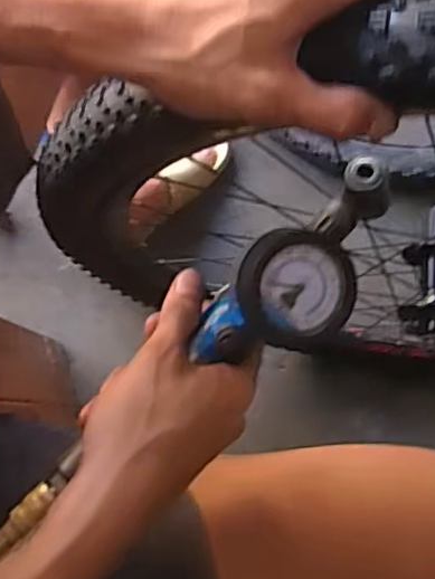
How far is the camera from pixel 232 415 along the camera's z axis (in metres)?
0.362

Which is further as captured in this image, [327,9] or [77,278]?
[77,278]

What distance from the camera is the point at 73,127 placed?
408 millimetres

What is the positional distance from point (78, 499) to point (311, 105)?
0.675 ft

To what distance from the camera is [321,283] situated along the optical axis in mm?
354

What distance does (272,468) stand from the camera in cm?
45.8

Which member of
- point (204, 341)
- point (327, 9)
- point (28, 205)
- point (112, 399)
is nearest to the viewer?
point (327, 9)

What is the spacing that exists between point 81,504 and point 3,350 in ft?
1.455

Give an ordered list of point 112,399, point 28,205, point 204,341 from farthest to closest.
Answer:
point 28,205, point 204,341, point 112,399

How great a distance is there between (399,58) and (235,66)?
0.232ft

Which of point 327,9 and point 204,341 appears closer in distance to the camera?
point 327,9

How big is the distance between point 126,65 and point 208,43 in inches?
1.49

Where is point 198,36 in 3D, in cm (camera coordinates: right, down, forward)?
(-0.8, -10.7, 27.5)

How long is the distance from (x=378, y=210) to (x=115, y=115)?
0.168 m

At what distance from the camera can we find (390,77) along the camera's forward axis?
27.9 cm

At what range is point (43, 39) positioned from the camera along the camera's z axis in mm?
283

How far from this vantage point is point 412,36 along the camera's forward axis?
0.272 m

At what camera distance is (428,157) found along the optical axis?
0.926 meters

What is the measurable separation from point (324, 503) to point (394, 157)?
0.621 meters

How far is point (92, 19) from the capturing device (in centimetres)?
27.8

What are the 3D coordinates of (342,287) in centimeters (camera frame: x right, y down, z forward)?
(6.8, -0.2, 35.6)

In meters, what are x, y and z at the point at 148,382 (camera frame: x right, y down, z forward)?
(-0.034, 0.046, 0.341)

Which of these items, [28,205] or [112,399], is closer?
[112,399]
